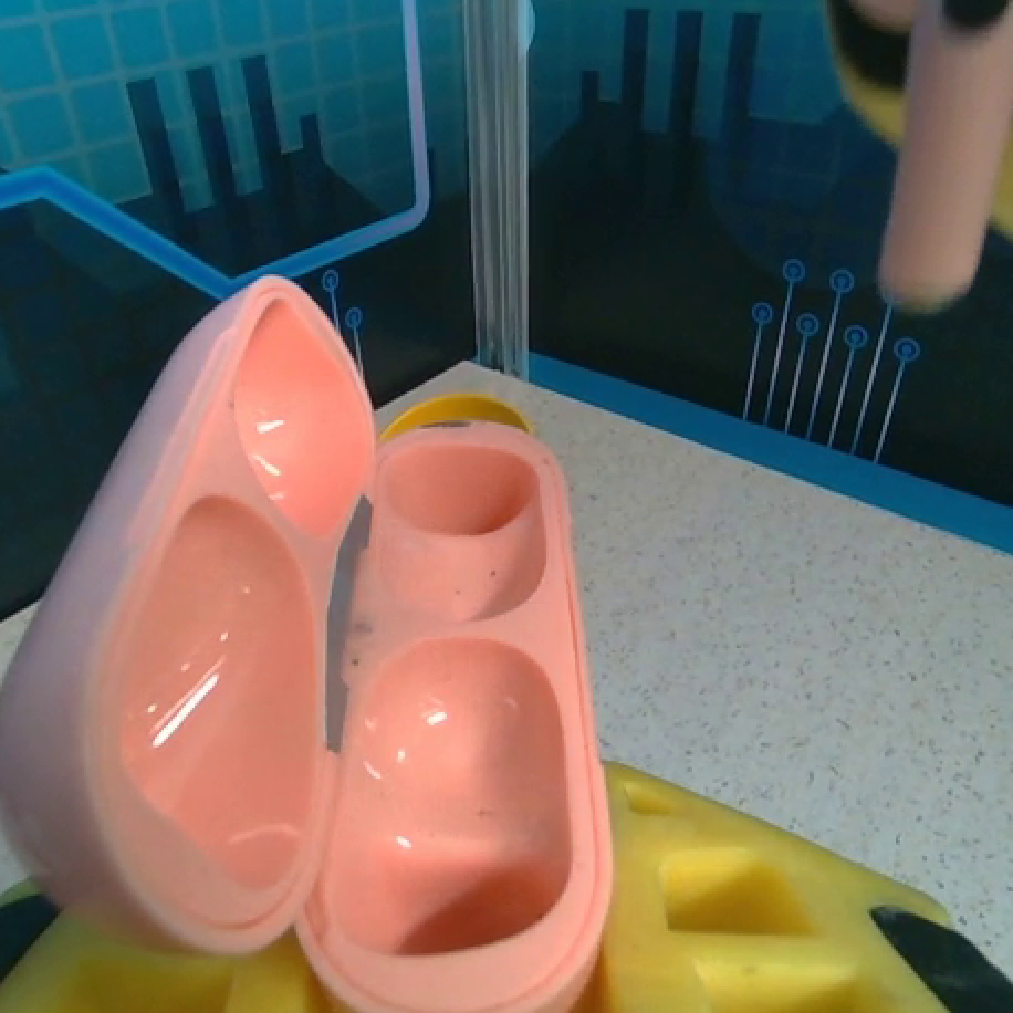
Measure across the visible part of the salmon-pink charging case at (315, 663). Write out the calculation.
True span ≈ 4.2 cm
Edge pixels: (74, 543), (606, 809)
Apparent span = sqrt((606 - 74)^2 + (809 - 543)^2) = 595 px
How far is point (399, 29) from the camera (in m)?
0.655
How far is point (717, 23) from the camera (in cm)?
59.8
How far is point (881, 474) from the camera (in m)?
0.659
